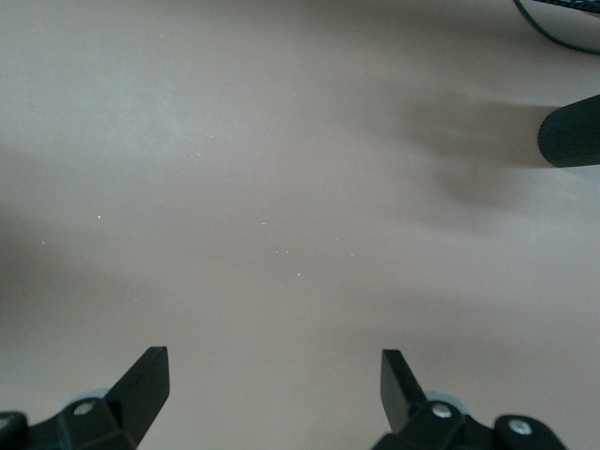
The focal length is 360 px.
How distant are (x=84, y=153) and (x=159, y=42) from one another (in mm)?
210

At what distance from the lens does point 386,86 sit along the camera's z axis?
0.564 m

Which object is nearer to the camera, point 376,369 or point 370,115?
point 370,115

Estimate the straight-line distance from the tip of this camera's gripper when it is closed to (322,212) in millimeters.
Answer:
428

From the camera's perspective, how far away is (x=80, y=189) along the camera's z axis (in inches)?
22.68

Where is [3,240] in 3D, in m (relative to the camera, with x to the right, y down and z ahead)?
(-0.485, 0.023, 0.583)

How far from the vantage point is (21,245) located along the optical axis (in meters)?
0.584

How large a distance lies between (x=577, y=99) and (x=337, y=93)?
38.1cm

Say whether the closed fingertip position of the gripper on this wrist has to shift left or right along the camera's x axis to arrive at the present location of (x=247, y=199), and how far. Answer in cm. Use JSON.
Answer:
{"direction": "left", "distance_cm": 7.6}

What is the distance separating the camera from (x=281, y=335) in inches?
23.65

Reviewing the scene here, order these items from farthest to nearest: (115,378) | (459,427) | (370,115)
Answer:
(115,378)
(370,115)
(459,427)

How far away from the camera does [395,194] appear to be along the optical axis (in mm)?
580

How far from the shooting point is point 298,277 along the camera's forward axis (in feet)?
1.940

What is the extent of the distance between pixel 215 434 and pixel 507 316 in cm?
53.4

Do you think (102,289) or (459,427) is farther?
(102,289)

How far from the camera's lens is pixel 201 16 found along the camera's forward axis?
0.552m

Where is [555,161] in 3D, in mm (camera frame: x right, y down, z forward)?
(394, -101, 560)

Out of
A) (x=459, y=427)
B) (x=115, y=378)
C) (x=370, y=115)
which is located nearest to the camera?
(x=459, y=427)

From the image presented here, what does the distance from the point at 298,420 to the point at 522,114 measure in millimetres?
622

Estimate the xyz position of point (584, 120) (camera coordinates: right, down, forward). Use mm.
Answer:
(364, -137, 463)

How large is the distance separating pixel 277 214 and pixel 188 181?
0.149 m

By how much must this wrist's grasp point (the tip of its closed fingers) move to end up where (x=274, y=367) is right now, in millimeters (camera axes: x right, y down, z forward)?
(-36, 177, 442)

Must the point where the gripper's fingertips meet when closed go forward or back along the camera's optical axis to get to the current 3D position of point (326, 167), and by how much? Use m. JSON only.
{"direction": "forward", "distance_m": 0.411}

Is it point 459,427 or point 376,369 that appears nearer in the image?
point 459,427

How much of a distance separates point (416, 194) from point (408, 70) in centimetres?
19.3

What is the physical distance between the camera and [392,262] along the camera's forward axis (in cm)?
59.0

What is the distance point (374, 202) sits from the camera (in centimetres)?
58.1
